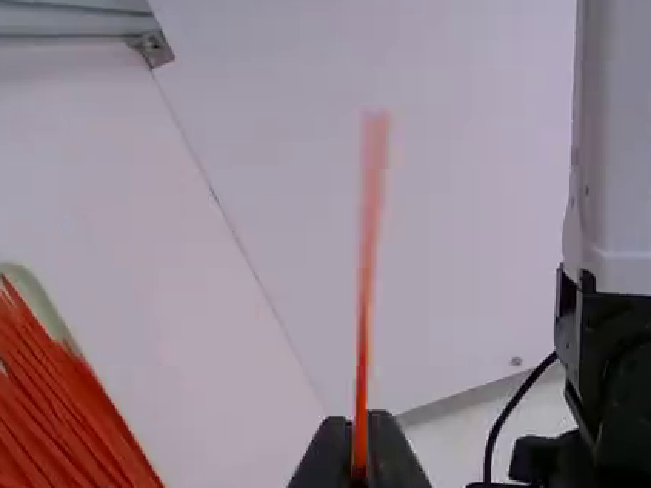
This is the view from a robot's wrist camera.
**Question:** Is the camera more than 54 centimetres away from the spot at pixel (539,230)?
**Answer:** yes

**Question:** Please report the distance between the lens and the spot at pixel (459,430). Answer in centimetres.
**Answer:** 89.3 centimetres

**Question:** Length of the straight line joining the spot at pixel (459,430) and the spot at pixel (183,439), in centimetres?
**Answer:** 47.3 centimetres

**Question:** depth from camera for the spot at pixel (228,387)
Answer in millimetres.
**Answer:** 682 millimetres

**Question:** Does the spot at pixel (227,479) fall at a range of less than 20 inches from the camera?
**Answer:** no

